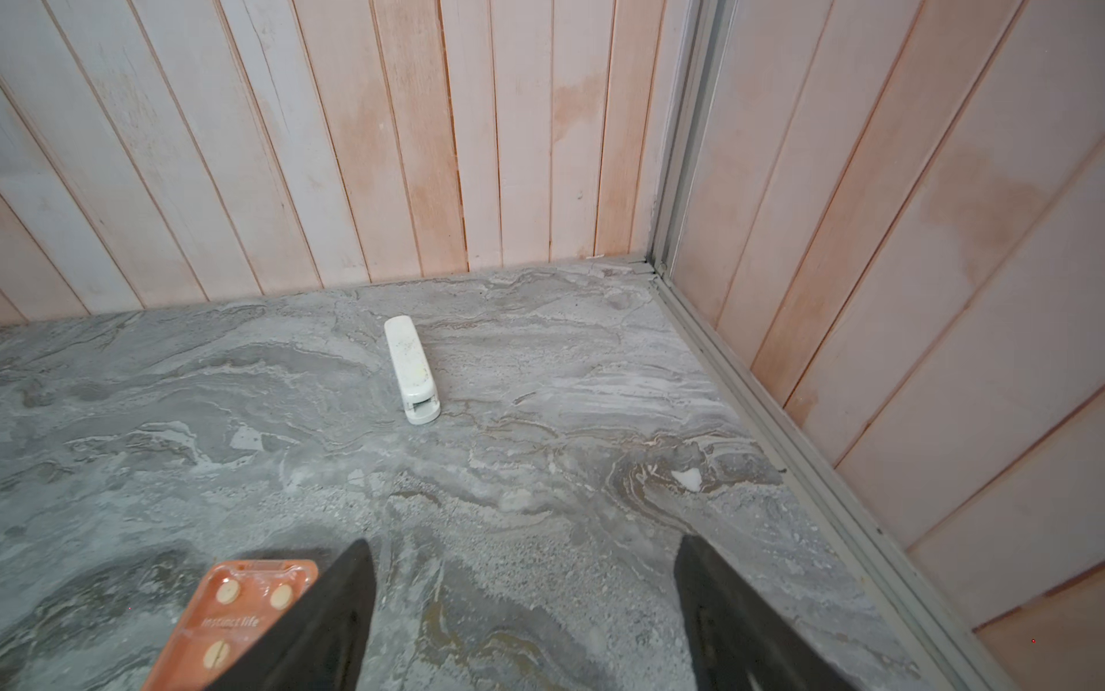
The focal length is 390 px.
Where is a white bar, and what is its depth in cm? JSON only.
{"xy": [411, 370], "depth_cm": 34.0}
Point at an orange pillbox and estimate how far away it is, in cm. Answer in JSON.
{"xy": [233, 615], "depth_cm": 22.2}
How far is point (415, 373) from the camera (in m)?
0.337
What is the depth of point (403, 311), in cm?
47.6
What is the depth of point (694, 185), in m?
0.508
